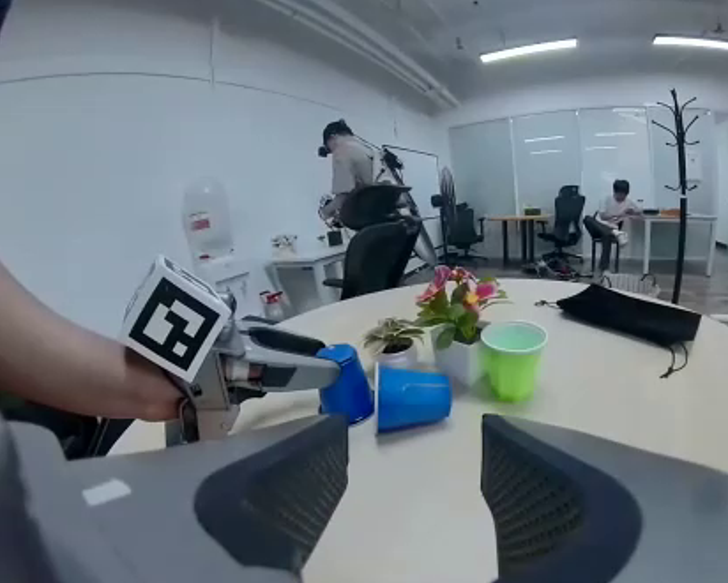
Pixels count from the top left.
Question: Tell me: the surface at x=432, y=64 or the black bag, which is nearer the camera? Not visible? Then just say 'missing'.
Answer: black bag

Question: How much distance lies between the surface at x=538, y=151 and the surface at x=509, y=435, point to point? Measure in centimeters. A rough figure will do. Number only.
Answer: 473

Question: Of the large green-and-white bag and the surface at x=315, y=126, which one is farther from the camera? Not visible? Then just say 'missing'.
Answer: missing

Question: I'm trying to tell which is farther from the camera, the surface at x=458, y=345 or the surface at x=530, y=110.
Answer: surface at x=530, y=110

